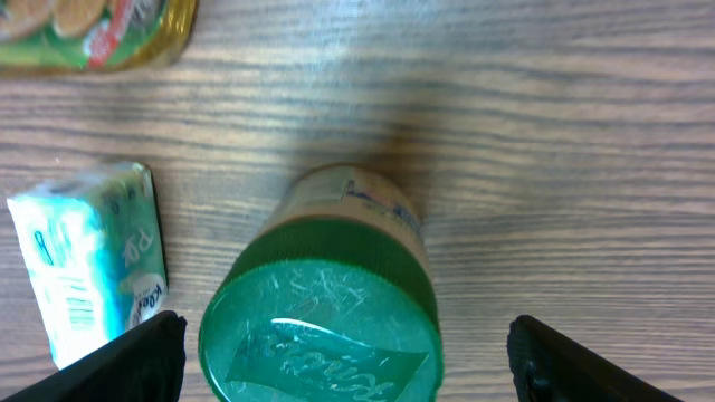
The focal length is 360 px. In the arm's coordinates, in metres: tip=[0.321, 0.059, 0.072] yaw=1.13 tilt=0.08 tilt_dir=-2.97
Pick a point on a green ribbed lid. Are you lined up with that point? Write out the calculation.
Green ribbed lid: pixel (318, 334)
Going straight down, the gripper lands at: (353, 332)
Gap right in the image ≈ -0.007 m
Gap up in the image ≈ 0.006 m
Image right, in the arm's axes = (cos(yaw), sin(yaw)) = (cos(1.13), sin(1.13)) = (0.427, 0.904)
Image up, in the arm's axes = (-sin(yaw), cos(yaw)) = (-0.904, 0.427)
Move = gap right * image right + gap up * image up = -0.007 * (0.427, 0.904) + 0.006 * (-0.904, 0.427) = (-0.008, -0.004) m
Goal = tip + move = (0.321, 0.059) + (-0.008, -0.004) = (0.313, 0.055) m
Length of the move = sqrt((-0.008)^2 + (-0.004)^2) = 0.009 m
Lined up (within 0.02 m)? 0.009 < 0.02, so yes
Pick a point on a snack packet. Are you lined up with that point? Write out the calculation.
Snack packet: pixel (63, 35)
Going straight down, the gripper lands at: (353, 332)
Gap right in the image ≈ -0.078 m
Gap up in the image ≈ 0.072 m
Image right, in the arm's axes = (cos(yaw), sin(yaw)) = (cos(1.13), sin(1.13)) = (0.427, 0.904)
Image up, in the arm's axes = (-sin(yaw), cos(yaw)) = (-0.904, 0.427)
Move = gap right * image right + gap up * image up = -0.078 * (0.427, 0.904) + 0.072 * (-0.904, 0.427) = (-0.098, -0.040) m
Goal = tip + move = (0.321, 0.059) + (-0.098, -0.040) = (0.223, 0.019) m
Length of the move = sqrt((-0.098)^2 + (-0.040)^2) = 0.106 m
Lined up (within 0.02 m)? 0.106 >= 0.02, so no
